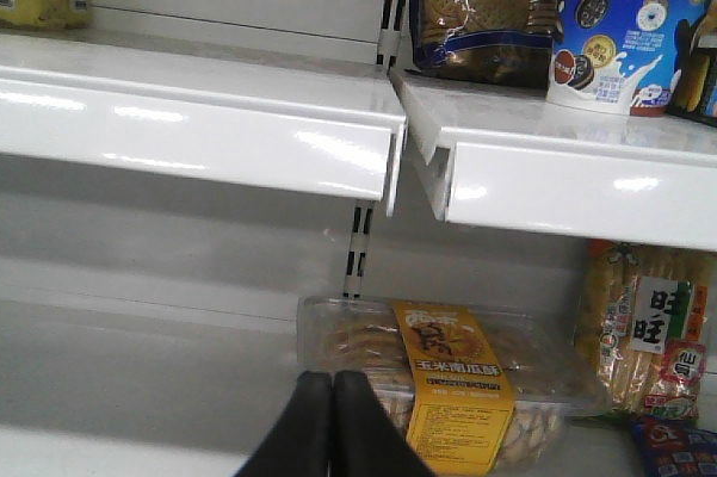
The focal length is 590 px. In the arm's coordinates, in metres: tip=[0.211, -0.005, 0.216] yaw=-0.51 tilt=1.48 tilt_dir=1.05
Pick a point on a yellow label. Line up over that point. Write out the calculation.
Yellow label: at (463, 394)
Going straight down, the gripper lands: below the picture
Offset right in the picture ≈ 0.116 m
Offset up in the picture ≈ 0.248 m
Picture right, in the arm's axes = (cos(yaw), sin(yaw)) = (cos(-0.51), sin(-0.51)) = (0.873, -0.488)
Picture up, in the arm's axes = (-sin(yaw), cos(yaw)) = (0.488, 0.873)
Move = offset right * picture right + offset up * picture up = 0.116 * (0.873, -0.488) + 0.248 * (0.488, 0.873) = (0.222, 0.160) m
Target = tip + move = (0.211, -0.005) + (0.222, 0.160) = (0.433, 0.155) m
Length of the move = sqrt(0.222^2 + 0.160^2) = 0.274 m
Lined up to begin with (within 0.02 m)? 0.274 >= 0.02, so no
